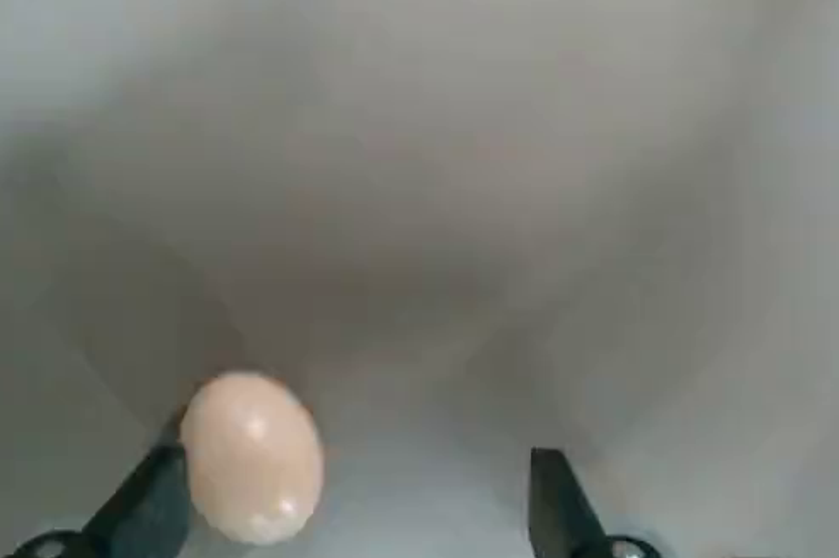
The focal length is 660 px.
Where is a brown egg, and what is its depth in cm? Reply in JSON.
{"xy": [252, 446], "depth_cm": 17.3}
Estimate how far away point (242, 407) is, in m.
0.178
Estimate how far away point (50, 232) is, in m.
0.190
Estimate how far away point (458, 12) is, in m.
0.224
